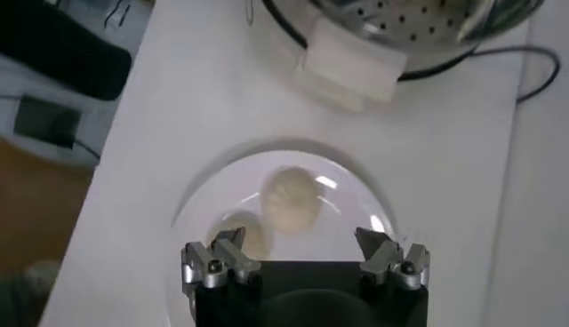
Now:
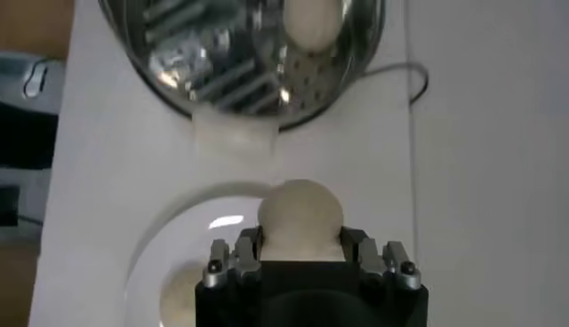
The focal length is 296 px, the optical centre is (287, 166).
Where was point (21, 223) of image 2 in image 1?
[77, 148]
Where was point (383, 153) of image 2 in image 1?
[478, 146]
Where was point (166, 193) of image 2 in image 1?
[236, 134]
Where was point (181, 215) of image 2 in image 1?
[250, 159]
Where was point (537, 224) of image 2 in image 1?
out of view
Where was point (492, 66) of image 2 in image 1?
out of view
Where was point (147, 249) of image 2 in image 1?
[207, 186]
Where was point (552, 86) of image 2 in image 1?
out of view
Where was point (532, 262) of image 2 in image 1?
out of view
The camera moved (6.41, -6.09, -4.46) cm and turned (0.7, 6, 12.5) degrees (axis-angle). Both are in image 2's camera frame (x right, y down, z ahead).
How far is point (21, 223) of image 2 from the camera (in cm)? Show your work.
In image 1: (77, 148)
Lens distortion: small
With the camera's turn undone = (77, 148) rotated by (-0.7, -6, -12.5) degrees = (28, 204)
Parallax in y = 204 - 223 = -19 px
Pixels from centre = 204 - 166 = 38 px
Depth = (focal length * move down - pixels from centre * move ahead) / parallax = (296 * (-6.09) - 38 * (-4.46)) / (-19) = (-1802.64 - (-169.48)) / (-19) = -1633.16 / (-19) = 86.0 cm
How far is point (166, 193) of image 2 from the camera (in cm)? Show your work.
In image 1: (236, 134)
Lens distortion: small
With the camera's turn undone = (236, 134) rotated by (-0.7, -6, -12.5) degrees = (198, 152)
Parallax in y = 152 - 193 = -41 px
Pixels from centre = 152 - 166 = -14 px
Depth = (focal length * move down - pixels from centre * move ahead) / parallax = (296 * (-6.09) - (-14) * (-4.46)) / (-41) = (-1802.64 - 62.44) / (-41) = -1865.08 / (-41) = 45.5 cm
